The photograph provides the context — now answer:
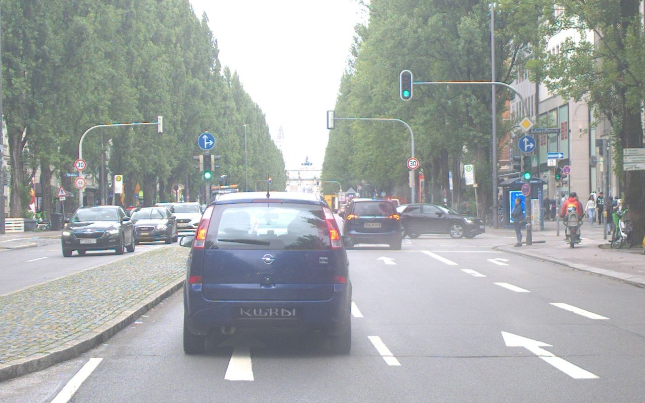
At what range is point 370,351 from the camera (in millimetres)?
16082

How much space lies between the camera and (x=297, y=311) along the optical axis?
14642mm

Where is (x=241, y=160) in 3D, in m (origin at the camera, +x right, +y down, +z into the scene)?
(-2.83, -1.42, 54.60)

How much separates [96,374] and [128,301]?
7.52 meters

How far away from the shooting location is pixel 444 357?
1552 centimetres

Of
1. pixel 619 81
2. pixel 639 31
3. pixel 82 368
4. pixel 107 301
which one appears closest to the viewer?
pixel 82 368

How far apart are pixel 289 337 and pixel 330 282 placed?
852mm

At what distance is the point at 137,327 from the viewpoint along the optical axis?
1822 centimetres

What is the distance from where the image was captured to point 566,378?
541 inches

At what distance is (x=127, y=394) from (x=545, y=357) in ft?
15.5

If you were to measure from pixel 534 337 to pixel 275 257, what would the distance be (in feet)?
13.9

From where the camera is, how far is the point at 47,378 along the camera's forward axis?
1355 cm

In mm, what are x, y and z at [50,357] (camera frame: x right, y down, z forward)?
(-2442, 1392, 14085)

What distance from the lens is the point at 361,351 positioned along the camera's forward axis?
1498 centimetres

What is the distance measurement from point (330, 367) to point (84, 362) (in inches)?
91.7

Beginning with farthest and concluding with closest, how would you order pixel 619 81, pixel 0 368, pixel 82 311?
pixel 619 81, pixel 82 311, pixel 0 368

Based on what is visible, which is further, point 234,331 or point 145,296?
point 145,296

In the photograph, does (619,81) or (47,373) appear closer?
(47,373)

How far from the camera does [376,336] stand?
17.9m

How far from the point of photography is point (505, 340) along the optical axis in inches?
666

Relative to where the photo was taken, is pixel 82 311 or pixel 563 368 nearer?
pixel 563 368

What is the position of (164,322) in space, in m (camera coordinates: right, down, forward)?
(-1.95, 1.48, 19.37)

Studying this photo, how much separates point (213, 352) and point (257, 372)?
38.4 inches
